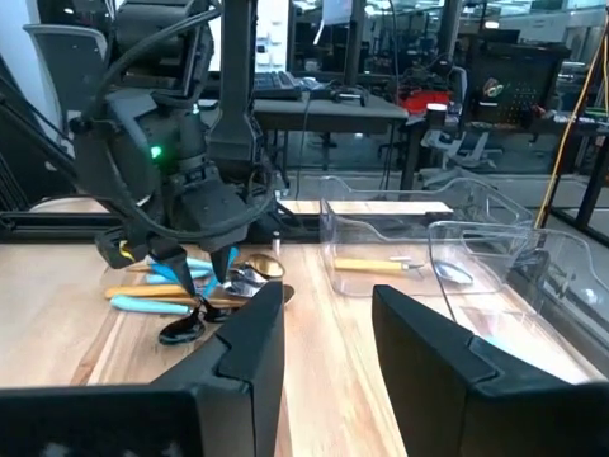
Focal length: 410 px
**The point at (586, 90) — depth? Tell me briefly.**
Looks like 216.5 centimetres.

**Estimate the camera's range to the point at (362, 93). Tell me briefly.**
Somewhere near 109.1 centimetres.

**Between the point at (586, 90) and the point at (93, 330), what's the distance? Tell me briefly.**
Just about 257.9 centimetres.

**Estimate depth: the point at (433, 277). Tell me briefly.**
About 54.0 centimetres from the camera.

